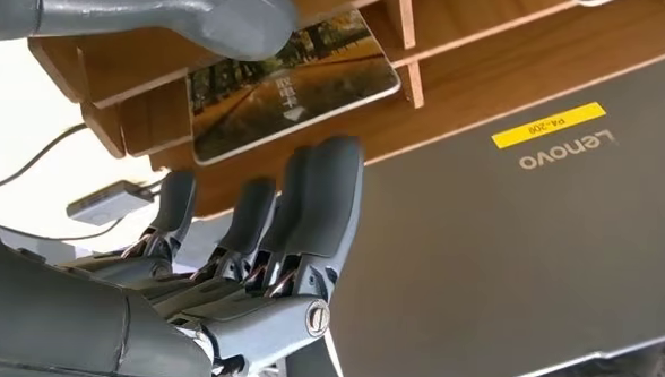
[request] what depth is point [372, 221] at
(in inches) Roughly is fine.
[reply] Maybe 12 inches.
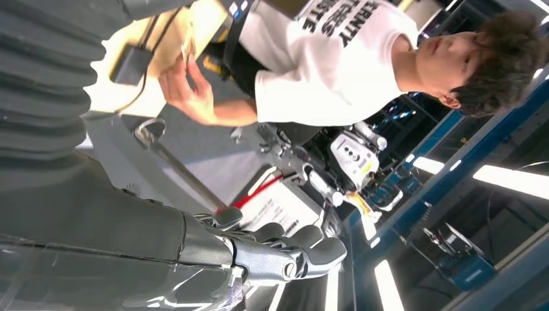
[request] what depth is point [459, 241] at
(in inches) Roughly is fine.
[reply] Maybe 71 inches.
